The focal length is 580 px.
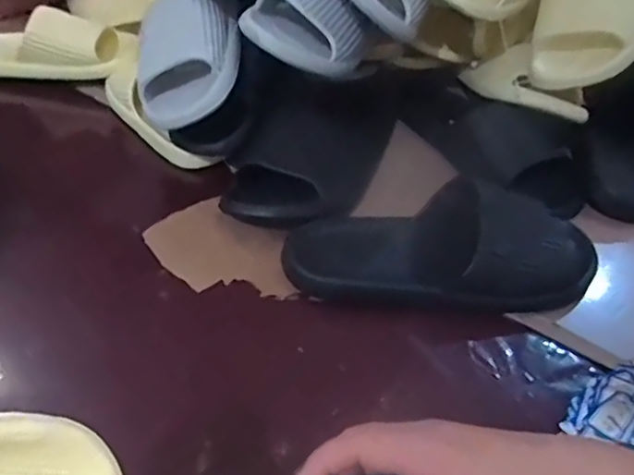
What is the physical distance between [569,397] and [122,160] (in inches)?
20.26

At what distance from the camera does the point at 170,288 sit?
486 millimetres

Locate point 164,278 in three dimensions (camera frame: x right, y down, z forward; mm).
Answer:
(-131, 35, 496)

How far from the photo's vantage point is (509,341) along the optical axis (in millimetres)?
461

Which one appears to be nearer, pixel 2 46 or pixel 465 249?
pixel 465 249

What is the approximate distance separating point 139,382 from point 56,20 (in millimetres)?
490

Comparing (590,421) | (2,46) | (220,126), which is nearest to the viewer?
(590,421)

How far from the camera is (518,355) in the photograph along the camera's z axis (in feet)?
1.471

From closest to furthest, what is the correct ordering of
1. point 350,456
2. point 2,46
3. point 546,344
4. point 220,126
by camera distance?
point 350,456 → point 546,344 → point 220,126 → point 2,46

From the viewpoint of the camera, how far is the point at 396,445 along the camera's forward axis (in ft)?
0.918

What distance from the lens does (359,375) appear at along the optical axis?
43.0 cm

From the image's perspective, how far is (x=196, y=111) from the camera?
1.809ft

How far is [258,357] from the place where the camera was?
445 mm

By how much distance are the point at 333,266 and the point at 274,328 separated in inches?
2.89

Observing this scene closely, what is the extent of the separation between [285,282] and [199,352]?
9.5 cm

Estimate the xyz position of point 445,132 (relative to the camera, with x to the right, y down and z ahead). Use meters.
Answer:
(0.139, -0.113, 0.623)

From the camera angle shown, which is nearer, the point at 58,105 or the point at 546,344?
the point at 546,344

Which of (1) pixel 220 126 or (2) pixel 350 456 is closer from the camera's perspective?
(2) pixel 350 456

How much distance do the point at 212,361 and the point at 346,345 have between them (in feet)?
0.336

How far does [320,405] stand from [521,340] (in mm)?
174

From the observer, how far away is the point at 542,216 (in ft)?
1.678

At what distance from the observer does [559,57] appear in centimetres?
56.7

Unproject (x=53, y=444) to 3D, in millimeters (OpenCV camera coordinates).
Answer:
(-104, 81, 227)
